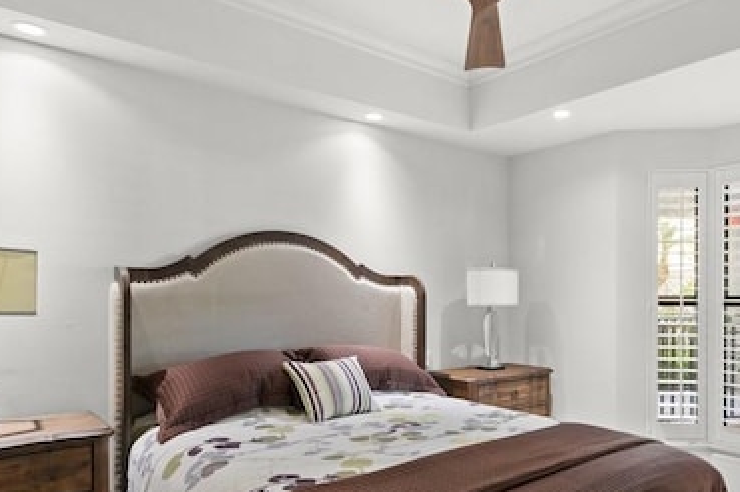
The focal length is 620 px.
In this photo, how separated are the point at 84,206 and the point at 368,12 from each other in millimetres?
1716

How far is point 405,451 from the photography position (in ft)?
7.27

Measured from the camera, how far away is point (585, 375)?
4.16 m

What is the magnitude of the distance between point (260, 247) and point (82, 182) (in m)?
0.89

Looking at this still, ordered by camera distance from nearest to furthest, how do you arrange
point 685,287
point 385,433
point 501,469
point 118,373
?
point 501,469
point 385,433
point 118,373
point 685,287

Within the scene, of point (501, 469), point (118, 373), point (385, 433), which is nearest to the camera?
point (501, 469)

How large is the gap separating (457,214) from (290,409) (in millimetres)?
2135

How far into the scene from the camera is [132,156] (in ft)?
10.9

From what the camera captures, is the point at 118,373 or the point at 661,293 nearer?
the point at 118,373

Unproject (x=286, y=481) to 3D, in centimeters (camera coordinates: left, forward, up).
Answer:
(26, 192, -74)

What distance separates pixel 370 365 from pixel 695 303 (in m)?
2.21

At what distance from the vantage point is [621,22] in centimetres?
324

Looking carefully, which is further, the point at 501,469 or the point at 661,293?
the point at 661,293

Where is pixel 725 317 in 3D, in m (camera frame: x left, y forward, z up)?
(-2.31, 3.69, -0.46)

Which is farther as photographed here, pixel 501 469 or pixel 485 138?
pixel 485 138

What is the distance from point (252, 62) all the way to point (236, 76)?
11 centimetres

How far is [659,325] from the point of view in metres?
3.90

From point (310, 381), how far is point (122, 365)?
0.86 m

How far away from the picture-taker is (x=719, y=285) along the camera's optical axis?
3729 millimetres

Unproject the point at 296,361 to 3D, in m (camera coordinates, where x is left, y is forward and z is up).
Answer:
(0.36, 3.21, -0.60)

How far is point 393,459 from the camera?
6.93ft

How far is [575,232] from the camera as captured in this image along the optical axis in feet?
14.2

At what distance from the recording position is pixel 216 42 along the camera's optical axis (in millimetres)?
3300
